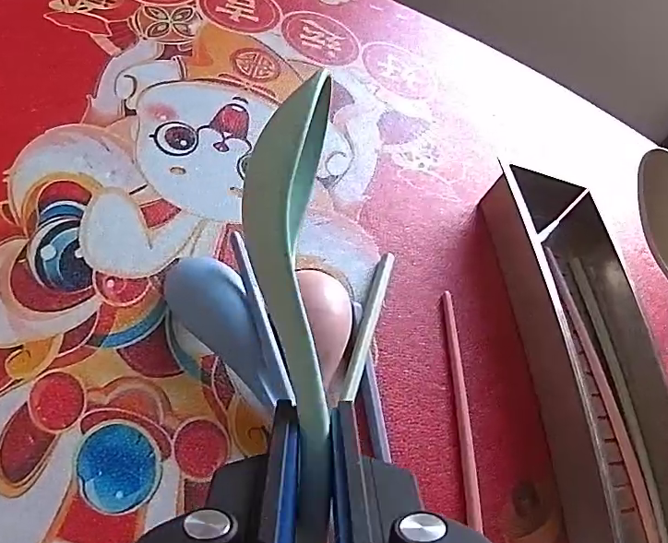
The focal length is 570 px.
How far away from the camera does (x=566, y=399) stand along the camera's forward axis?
287 millimetres

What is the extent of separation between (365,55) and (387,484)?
1.378 feet

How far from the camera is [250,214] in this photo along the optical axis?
11.7cm

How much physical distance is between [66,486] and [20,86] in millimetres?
238

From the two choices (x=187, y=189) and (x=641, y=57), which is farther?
(x=641, y=57)

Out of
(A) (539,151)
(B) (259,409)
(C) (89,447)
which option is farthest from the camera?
(A) (539,151)

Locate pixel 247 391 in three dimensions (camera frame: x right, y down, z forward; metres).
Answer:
(-0.039, 0.054, 0.249)

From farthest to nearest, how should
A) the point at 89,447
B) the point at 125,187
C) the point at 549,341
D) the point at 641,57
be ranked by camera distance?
the point at 641,57, the point at 549,341, the point at 125,187, the point at 89,447

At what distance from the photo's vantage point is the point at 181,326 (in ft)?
0.84

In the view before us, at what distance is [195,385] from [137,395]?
0.03 metres

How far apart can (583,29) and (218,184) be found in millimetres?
1234

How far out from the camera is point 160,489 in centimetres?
21.0

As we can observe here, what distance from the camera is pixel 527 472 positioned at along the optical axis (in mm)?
283

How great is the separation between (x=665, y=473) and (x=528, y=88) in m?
0.41

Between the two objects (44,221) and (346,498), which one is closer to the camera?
(346,498)

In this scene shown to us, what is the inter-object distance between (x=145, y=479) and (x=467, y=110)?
39.1cm

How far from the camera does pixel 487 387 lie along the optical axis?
1.003 feet

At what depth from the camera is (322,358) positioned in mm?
259

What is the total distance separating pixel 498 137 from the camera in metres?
0.46

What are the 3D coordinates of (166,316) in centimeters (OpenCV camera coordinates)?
(-7.7, 2.1, 25.4)

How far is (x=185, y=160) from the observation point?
1.023 feet

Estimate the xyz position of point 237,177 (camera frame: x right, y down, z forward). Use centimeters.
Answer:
(-5.5, -5.4, 32.0)

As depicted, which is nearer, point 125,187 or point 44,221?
point 44,221
